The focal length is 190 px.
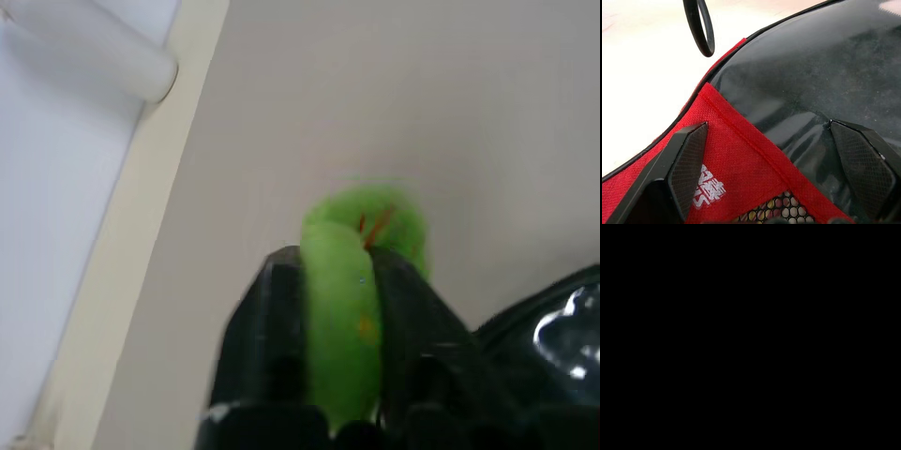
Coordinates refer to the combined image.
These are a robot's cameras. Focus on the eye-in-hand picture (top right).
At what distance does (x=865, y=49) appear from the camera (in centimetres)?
12.4

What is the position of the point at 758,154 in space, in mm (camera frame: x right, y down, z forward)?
(5, 23, 98)

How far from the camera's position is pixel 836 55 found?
0.391ft

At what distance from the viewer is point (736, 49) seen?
13.1cm

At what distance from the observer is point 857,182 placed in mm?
76

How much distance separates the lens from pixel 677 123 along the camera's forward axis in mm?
110

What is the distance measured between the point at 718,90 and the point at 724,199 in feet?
0.198

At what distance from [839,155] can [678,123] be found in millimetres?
91

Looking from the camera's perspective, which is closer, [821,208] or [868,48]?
[821,208]

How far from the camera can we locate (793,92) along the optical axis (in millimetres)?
108

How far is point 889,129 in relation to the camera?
97 millimetres

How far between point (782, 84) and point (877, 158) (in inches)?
2.42

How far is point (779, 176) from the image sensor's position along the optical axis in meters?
0.092

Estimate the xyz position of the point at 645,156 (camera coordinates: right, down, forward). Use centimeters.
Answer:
(-5.7, 2.5, 10.2)
